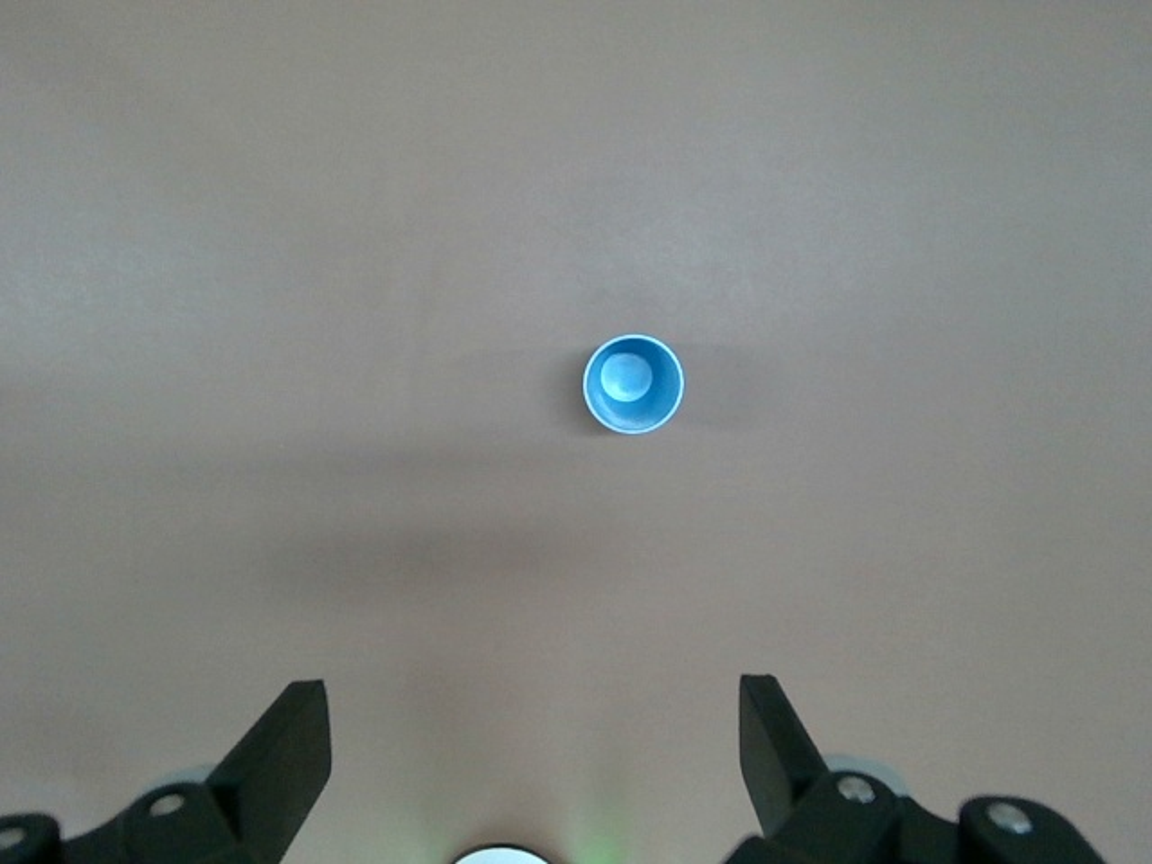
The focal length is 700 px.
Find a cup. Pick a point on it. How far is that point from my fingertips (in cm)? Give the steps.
Where the fingertips would meet: pixel (534, 688), depth: about 16.4 cm
Cup: pixel (630, 386), depth: about 65.3 cm
Ahead = object depth - fingertip depth = 65.3 - 16.4 = 48.9 cm
Right of the fingertips: about 5.8 cm
Down from the fingertips: about -10.5 cm
Distance = sqrt(ahead^2 + right^2 + down^2) = sqrt(48.9^2 + 5.8^2 + (-10.5)^2) = 50.3 cm
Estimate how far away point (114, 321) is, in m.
0.66
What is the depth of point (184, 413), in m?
0.67
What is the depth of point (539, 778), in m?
0.72
